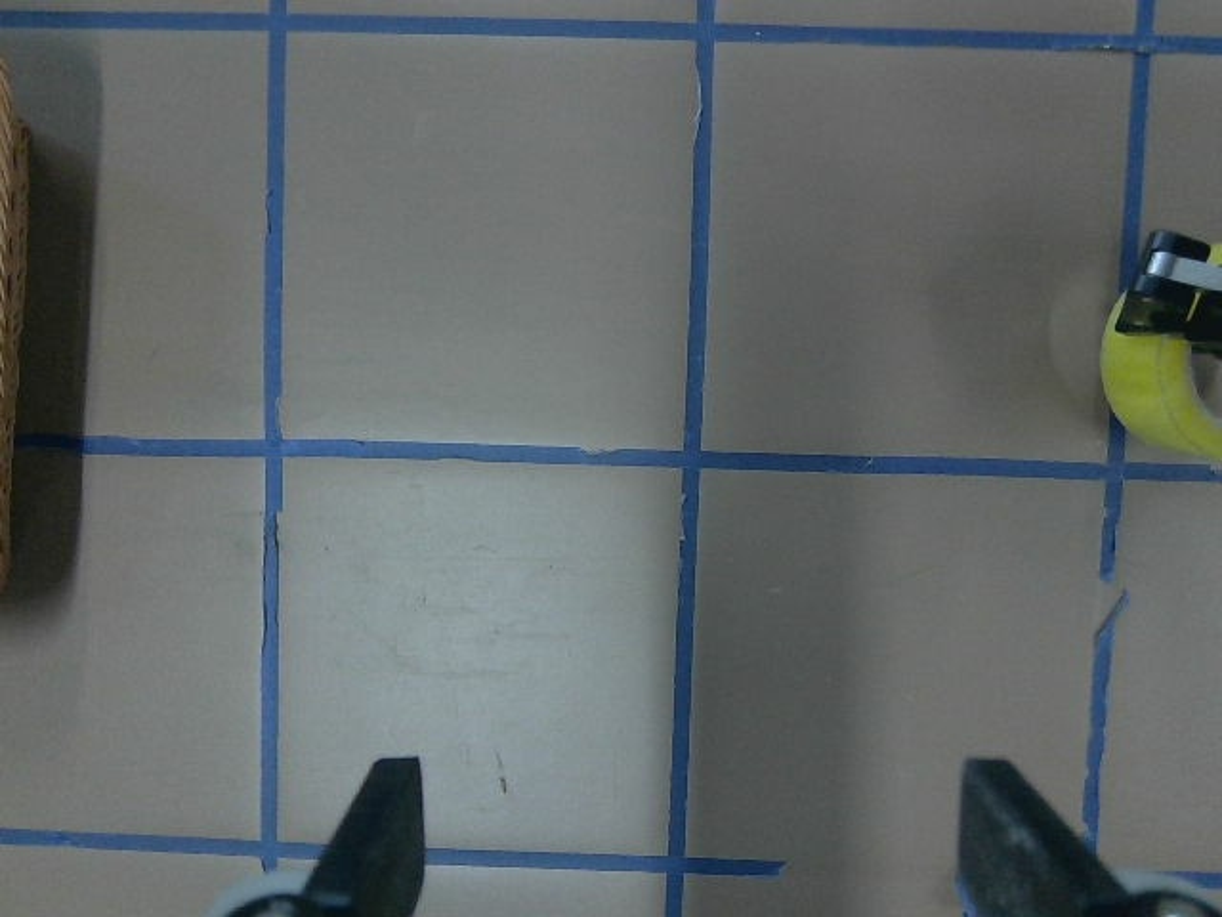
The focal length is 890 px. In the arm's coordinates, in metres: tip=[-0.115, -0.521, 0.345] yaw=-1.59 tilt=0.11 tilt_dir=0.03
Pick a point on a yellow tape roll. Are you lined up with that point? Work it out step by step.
Yellow tape roll: pixel (1156, 402)
Going straight down, the gripper lands at: (646, 556)
Offset right in the picture ≈ 0.266 m
Offset up in the picture ≈ 0.081 m
Picture right, in the arm's axes = (cos(yaw), sin(yaw)) = (cos(-1.59), sin(-1.59)) = (-0.019, -1.000)
Picture up, in the arm's axes = (-sin(yaw), cos(yaw)) = (1.000, -0.019)
Move = offset right × picture right + offset up × picture up = 0.266 × (-0.019, -1.000) + 0.081 × (1.000, -0.019) = (0.076, -0.268) m
Goal = tip + move = (-0.115, -0.521) + (0.076, -0.268) = (-0.039, -0.789) m
Distance to move = √(0.076² + (-0.268)²) = 0.279 m
Lined up (within 0.02 m)? 0.279 ≥ 0.02, so no
